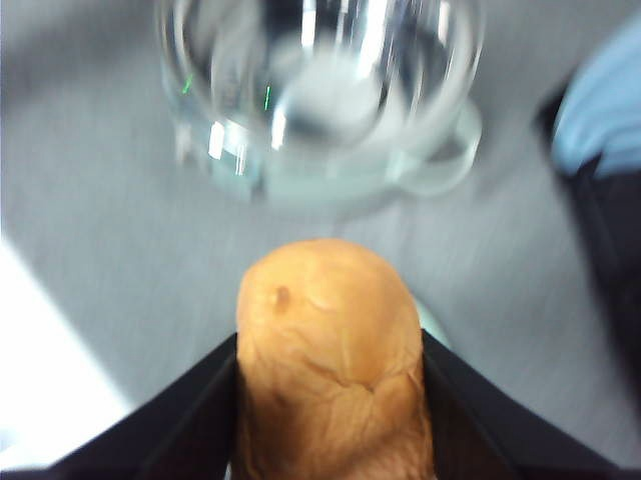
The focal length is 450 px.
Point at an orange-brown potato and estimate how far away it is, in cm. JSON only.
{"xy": [332, 360], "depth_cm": 9.8}
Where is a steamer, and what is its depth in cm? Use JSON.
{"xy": [322, 91], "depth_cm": 44.4}
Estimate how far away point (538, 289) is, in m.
0.440
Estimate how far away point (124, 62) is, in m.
0.459
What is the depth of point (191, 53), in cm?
34.9
